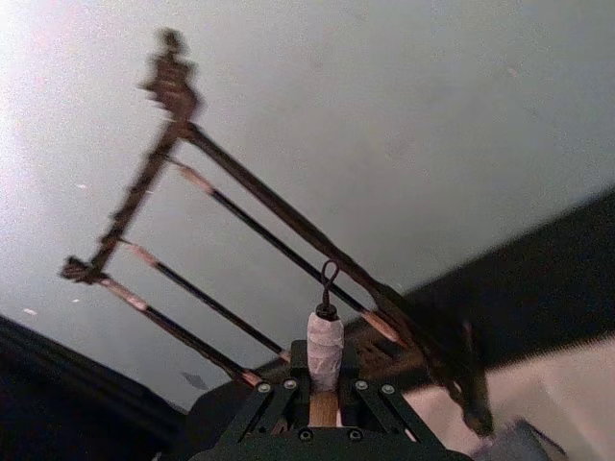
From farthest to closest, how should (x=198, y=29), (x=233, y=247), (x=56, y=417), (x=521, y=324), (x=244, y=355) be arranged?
1. (x=56, y=417)
2. (x=244, y=355)
3. (x=233, y=247)
4. (x=198, y=29)
5. (x=521, y=324)

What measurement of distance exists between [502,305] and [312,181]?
0.24 meters

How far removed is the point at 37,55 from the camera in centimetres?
43.3

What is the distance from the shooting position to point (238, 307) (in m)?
0.66

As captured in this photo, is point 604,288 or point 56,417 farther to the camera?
point 56,417

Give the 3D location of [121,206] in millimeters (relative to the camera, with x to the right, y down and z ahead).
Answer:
(-155, -21, 318)

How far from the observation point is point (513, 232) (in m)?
0.42

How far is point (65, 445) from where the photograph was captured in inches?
35.05

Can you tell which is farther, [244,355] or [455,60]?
[244,355]

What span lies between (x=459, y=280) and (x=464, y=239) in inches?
1.99

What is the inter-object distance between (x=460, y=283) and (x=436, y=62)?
251mm

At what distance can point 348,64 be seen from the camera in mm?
356

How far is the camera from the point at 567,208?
0.39 m

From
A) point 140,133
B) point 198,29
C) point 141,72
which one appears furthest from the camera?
point 140,133

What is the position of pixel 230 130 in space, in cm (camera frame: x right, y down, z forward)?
(-8.6, -11.6, 43.4)

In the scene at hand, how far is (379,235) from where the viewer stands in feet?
1.57

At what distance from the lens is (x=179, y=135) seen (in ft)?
0.84

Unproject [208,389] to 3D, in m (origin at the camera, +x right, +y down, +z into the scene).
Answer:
(-0.238, 0.388, 0.920)

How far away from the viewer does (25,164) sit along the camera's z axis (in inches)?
21.97

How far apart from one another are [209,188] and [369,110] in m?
0.19

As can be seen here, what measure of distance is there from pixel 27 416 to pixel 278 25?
1031 millimetres

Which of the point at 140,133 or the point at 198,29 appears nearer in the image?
the point at 198,29

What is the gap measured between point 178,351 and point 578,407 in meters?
0.75
